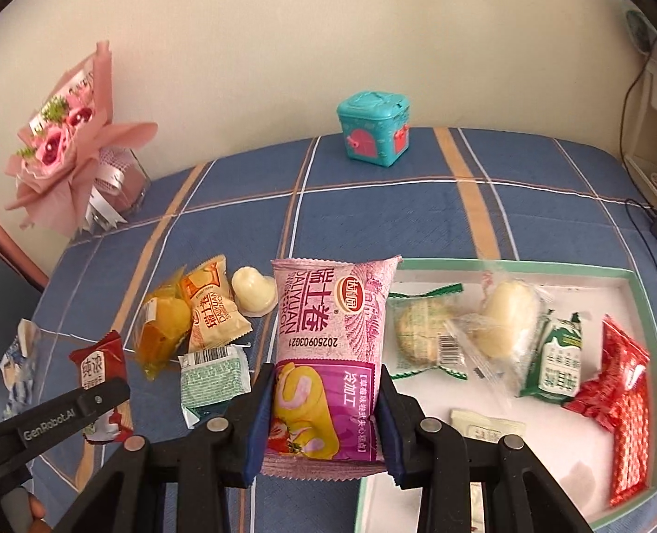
Question: distance pixel [533, 283] and pixel [493, 180]
(in mm) Digits only.
Answer: 155

Question: am i right that pixel [493, 180] is further from camera than pixel [333, 531]
True or false?
Answer: true

Question: Is pixel [465, 345] nearer the camera than pixel [533, 283], or is it the reverse?
Answer: pixel [465, 345]

Question: Distance of pixel [286, 62] from the lens (mm)? Digits only.
Answer: 382

